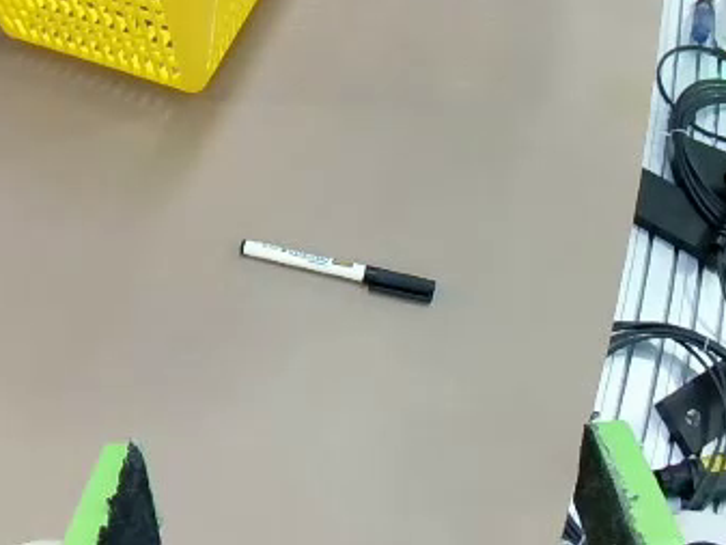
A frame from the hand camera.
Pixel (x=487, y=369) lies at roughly 524 millimeters from the camera.
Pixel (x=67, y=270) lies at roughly 518 millimeters from the camera.
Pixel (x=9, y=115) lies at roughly 565 millimeters from the camera.
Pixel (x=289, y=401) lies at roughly 499 millimeters from the camera.
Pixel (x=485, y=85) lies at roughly 628 millimeters from the camera.
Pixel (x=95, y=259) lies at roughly 524 millimeters from the camera.
